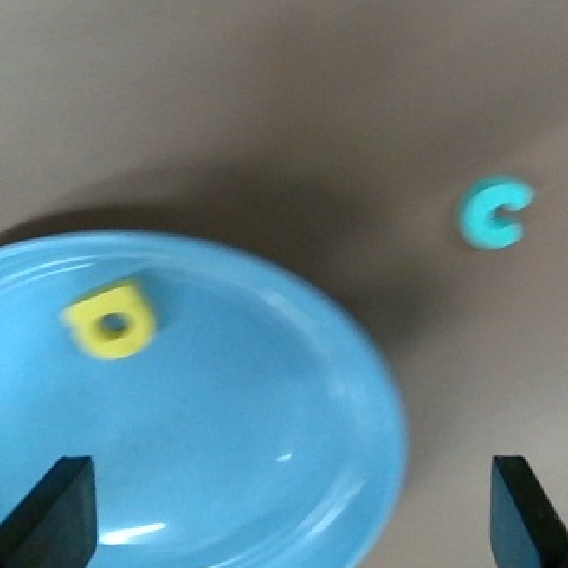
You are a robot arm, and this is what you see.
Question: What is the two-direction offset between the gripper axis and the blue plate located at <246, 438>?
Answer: left: 1.0 inches; down: 1.2 inches

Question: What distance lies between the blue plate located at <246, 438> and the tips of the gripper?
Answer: 3.9 inches

